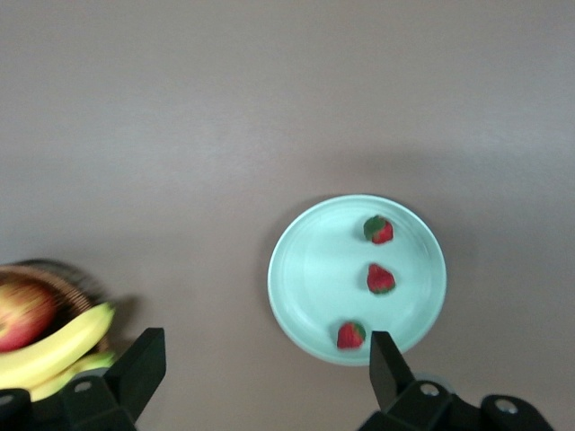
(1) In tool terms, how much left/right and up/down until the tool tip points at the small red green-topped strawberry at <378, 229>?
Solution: right 10.4cm, up 3.3cm
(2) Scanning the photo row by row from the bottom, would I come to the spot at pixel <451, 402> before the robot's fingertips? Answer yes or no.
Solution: yes
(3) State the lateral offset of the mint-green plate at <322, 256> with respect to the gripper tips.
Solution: right 4.7cm
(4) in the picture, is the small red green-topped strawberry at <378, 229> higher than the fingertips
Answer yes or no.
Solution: yes
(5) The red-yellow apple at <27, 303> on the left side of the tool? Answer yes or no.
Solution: yes
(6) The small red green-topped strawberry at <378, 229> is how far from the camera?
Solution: around 37.0cm
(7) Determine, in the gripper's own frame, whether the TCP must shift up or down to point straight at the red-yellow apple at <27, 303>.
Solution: down
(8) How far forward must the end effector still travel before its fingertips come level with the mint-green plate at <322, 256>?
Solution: around 24.7cm
